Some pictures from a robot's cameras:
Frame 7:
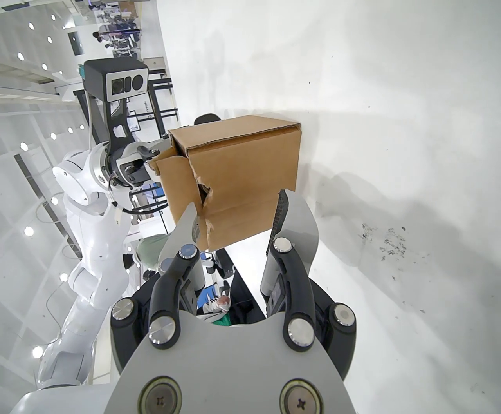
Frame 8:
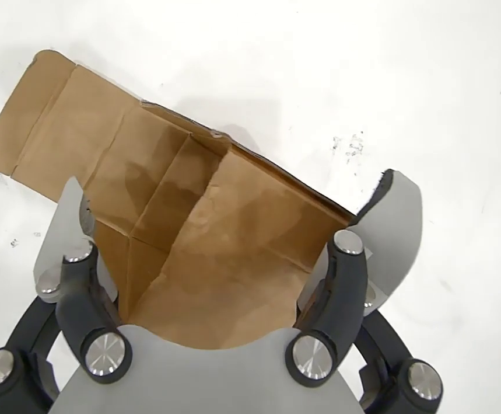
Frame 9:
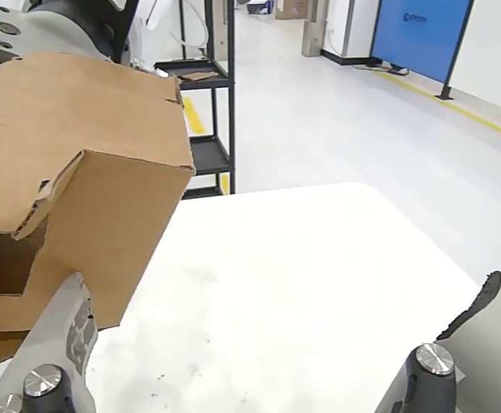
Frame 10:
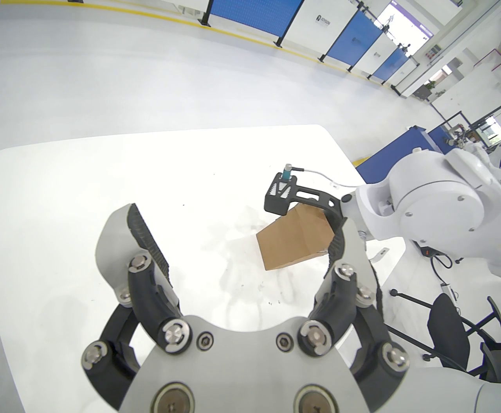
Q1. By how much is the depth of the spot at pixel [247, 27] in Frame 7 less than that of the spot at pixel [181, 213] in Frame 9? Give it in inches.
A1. 18.5 inches.

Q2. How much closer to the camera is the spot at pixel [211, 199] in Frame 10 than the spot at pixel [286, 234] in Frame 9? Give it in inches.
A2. 6.4 inches.

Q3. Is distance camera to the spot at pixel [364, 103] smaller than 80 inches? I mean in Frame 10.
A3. No.

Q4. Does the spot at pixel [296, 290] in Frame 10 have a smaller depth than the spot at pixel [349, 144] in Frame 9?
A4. Yes.

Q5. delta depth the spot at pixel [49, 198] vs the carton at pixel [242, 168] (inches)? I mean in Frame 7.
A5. Approx. 157.3 inches.

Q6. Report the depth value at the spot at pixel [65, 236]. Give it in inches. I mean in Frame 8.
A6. Approx. 3.6 inches.

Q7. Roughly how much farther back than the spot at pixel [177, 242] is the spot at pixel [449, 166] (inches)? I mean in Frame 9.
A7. Approx. 71.3 inches.

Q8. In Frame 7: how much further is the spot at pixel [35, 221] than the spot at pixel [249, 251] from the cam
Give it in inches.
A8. Approx. 136.5 inches.

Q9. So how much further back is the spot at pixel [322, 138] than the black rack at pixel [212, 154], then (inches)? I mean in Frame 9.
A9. Approx. 49.7 inches.

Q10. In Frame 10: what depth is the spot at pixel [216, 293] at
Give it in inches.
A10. Approx. 12.8 inches.

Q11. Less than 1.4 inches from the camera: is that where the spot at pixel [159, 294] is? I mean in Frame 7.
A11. No.

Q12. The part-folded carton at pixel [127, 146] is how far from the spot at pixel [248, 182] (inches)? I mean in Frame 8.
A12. Approx. 4.0 inches.

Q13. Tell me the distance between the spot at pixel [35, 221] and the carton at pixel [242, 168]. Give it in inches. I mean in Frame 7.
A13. Approx. 217.6 inches.

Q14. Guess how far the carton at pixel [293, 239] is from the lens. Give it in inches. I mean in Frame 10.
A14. Approx. 12.1 inches.

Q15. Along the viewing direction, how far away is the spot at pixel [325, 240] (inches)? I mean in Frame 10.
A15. Approx. 10.5 inches.

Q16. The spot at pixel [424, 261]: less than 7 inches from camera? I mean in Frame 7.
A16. Yes.

